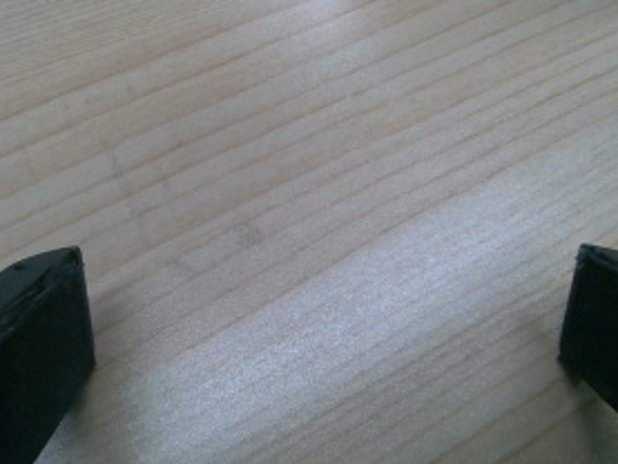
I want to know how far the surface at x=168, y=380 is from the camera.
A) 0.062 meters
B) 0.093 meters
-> B)
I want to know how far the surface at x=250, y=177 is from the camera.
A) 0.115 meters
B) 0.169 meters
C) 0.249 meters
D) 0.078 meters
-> A)
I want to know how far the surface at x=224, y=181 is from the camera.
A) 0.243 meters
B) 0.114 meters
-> B)
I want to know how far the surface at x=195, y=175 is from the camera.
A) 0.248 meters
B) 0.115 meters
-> B)
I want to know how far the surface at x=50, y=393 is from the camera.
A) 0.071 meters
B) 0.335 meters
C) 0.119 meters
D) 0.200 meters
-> A)
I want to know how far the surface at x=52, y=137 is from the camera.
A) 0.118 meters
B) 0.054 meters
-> A)
